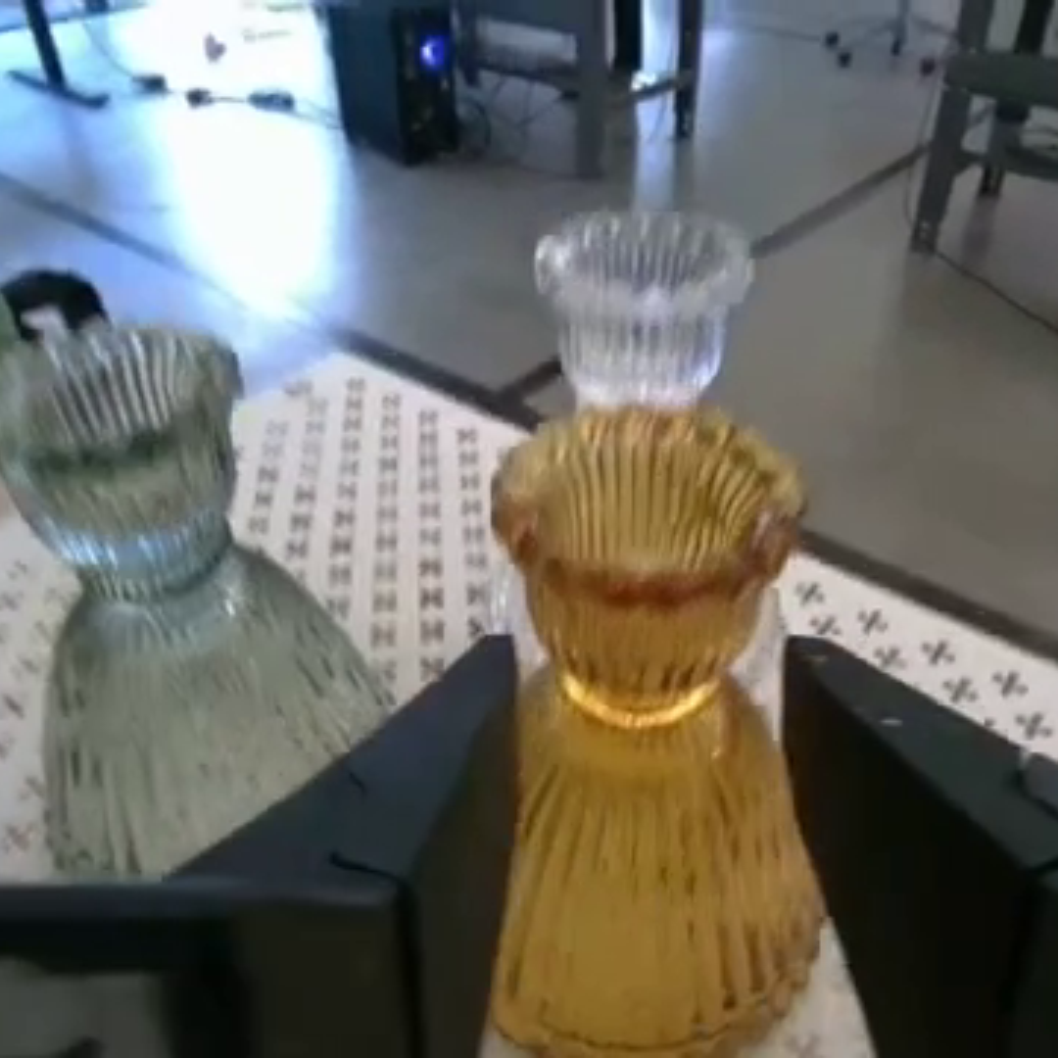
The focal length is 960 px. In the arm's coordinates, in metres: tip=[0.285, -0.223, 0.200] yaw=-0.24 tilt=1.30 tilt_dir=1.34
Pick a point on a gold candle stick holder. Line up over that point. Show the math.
Gold candle stick holder: at (659, 941)
Spot straight below the gripper: (672, 684)
Gap right in the picture ≈ -0.002 m
Gap up in the picture ≈ -0.011 m
Picture right, in the arm's axes = (cos(yaw), sin(yaw)) = (cos(-0.24), sin(-0.24)) = (0.971, -0.238)
Picture up, in the arm's axes = (-sin(yaw), cos(yaw)) = (0.238, 0.971)
Move = gap right · picture right + gap up · picture up = -0.002 · (0.971, -0.238) + (-0.011) · (0.238, 0.971) = (-0.005, -0.010) m
New position = tip + move = (0.285, -0.223) + (-0.005, -0.010) = (0.280, -0.233) m
Length of the move = √((-0.005)² + (-0.010)²) = 0.011 m
Lined up before moving (within 0.02 m)? 0.011 < 0.02, so yes
